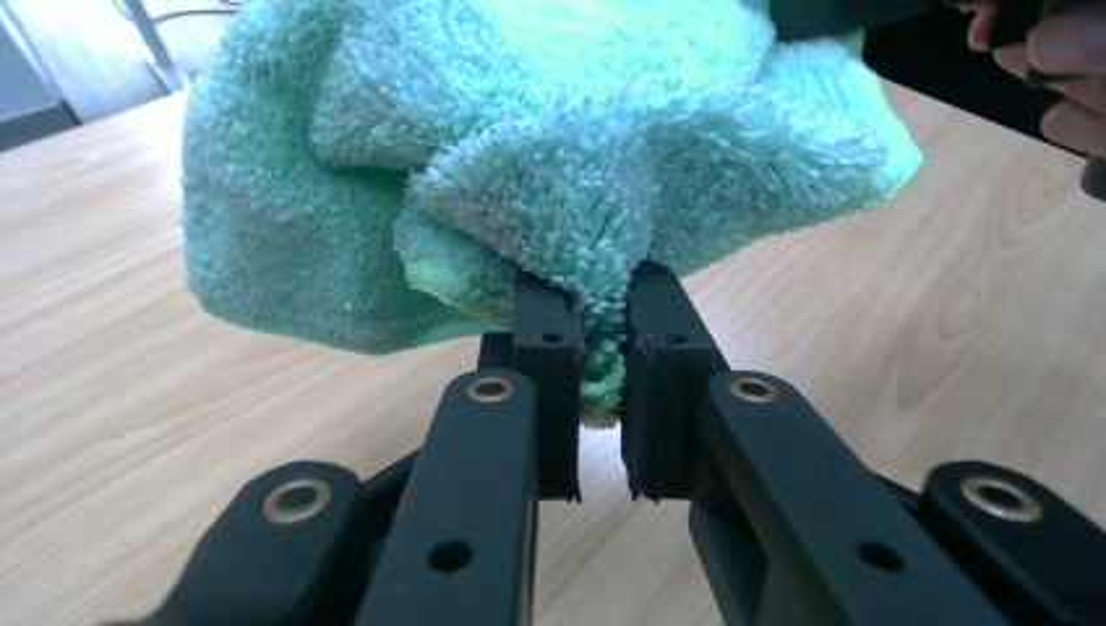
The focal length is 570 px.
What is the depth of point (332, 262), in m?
0.120
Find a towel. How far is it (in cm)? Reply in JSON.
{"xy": [439, 144], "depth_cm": 9.8}
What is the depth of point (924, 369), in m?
0.279
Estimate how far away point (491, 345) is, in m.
0.098
